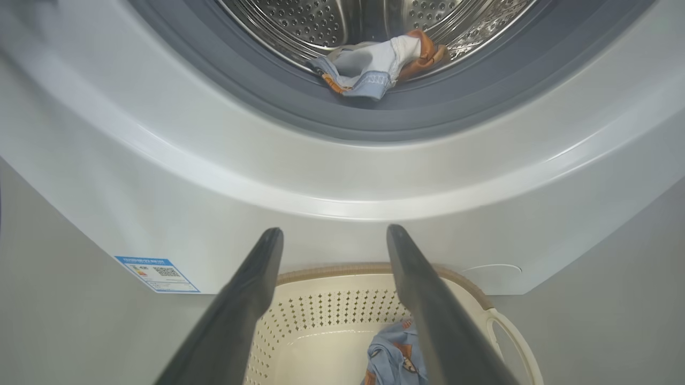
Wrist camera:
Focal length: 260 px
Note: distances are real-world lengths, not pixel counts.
Now find how far point [493, 330] is from point [532, 159]. Roughly is fine. 193 mm
the depth at point [241, 93]? Roughly is fine. 178 mm
Depth to point [283, 123], please. Roughly is fine. 194 mm
I want to know how far point [600, 342] is from the camera. Roughly is fine. 370 mm
If I drew a straight line from point [241, 93] to point [572, 300], how long would it be? Roughly is fine. 567 mm
Measure the straight-line distance from point [418, 147] to point [283, 123]. Roughly is fine. 107 mm
